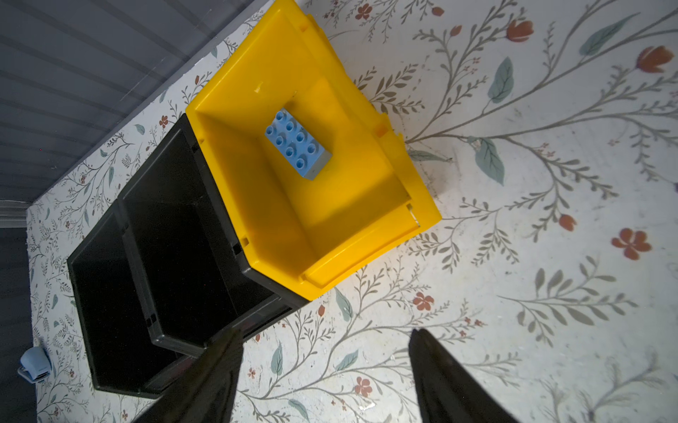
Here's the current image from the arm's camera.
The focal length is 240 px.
**Question:** left/right distance from the fingertips to the blue lego near (x=295, y=143)
A rough figure will do.
**Answer:** 33 millimeters left

**Question:** left/right distance from the fingertips to the yellow bin near (x=314, y=228)
A rough figure will do.
**Answer:** 16 millimeters left

**Question:** How far forward must the end effector still travel before its fingertips draw level with the yellow bin near (x=314, y=228)? A rough figure will do.
**Answer:** 134 millimeters

**Question:** How much should the hand move up or down, in its own frame, to line up with the blue lego near (x=295, y=143)? A rough figure will do.
**Answer:** 39 millimeters up

